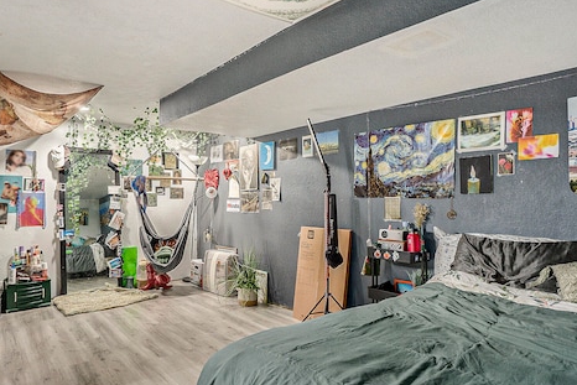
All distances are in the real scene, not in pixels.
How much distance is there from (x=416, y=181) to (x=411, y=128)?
45 centimetres

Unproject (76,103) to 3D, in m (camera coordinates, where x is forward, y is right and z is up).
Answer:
(3.30, -1.95, 0.81)

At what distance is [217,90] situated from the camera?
3139mm

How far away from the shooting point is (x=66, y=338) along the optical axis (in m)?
3.17

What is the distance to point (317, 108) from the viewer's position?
3295 millimetres

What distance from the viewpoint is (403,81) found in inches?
102

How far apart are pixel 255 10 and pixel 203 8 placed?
41 centimetres

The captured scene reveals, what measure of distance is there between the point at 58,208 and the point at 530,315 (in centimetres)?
493

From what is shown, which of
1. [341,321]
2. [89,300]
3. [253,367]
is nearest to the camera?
[253,367]

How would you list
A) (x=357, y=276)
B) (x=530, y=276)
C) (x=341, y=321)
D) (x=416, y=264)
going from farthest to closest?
1. (x=357, y=276)
2. (x=416, y=264)
3. (x=530, y=276)
4. (x=341, y=321)

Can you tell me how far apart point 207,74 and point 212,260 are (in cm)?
256

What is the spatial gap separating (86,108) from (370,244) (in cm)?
340

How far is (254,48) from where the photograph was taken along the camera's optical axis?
2.78 metres

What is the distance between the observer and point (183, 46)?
9.04 ft

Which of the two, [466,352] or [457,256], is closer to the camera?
[466,352]

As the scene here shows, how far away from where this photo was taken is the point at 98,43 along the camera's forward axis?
2654 mm

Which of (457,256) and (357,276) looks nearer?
(457,256)

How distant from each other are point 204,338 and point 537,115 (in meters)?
3.08

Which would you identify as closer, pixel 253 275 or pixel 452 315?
pixel 452 315

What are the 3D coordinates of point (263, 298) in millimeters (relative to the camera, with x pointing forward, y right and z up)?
(4359, -310, -1267)

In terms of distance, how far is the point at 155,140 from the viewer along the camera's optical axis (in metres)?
4.81

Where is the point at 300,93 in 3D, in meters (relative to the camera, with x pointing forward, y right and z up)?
(2.85, 0.08, 0.75)

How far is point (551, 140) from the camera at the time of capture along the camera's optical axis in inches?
98.9
